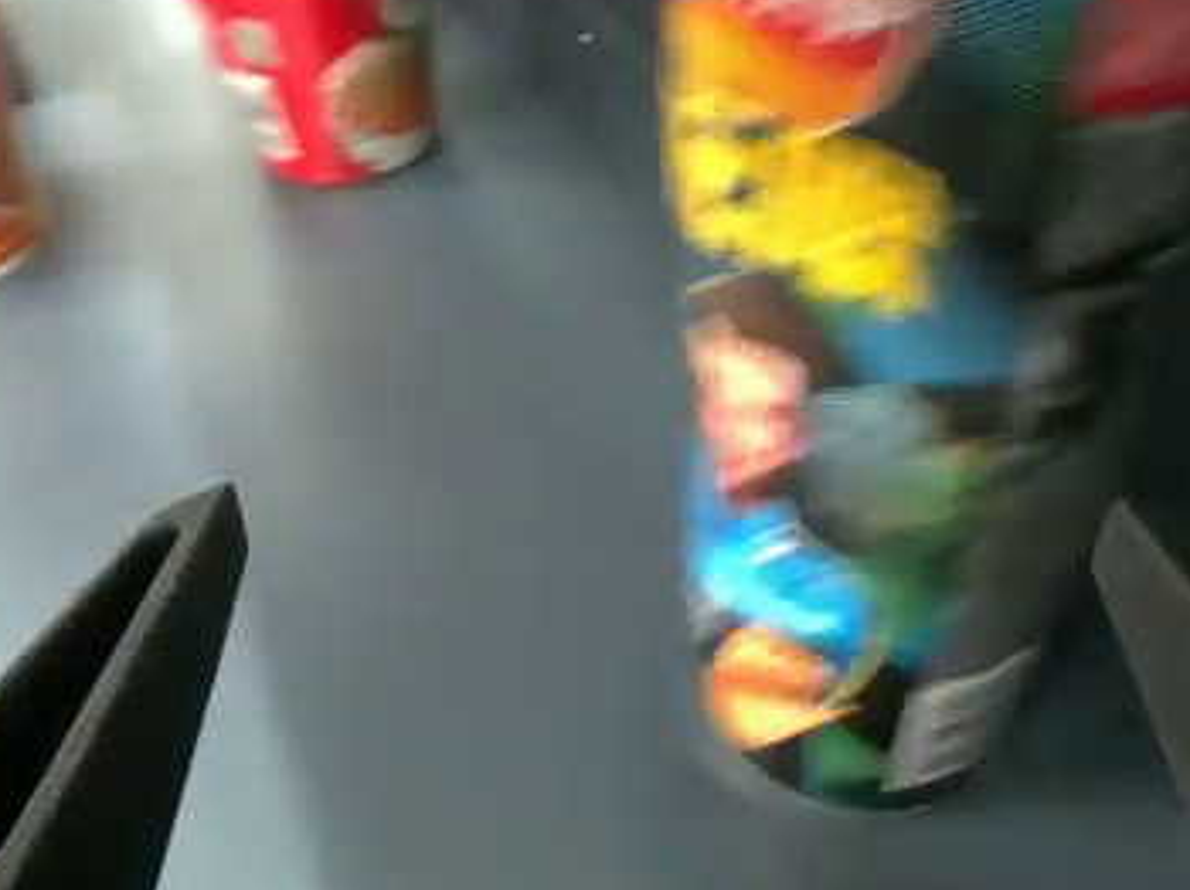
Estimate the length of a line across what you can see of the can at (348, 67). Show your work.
Real span: about 7.1 cm
Edge pixels: (215, 67), (426, 67)
Span in pixels = 426 - 215 = 211 px
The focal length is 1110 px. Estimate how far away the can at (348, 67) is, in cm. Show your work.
Distance = focal length * real span / span in pixels = 1110 * 7.1 / 211 = 37.4 cm
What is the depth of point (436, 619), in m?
0.27
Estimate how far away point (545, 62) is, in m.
0.43
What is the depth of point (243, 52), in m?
0.36
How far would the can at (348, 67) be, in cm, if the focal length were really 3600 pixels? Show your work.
Distance = focal length * real span / span in pixels = 3600 * 7.1 / 211 = 121.1 cm
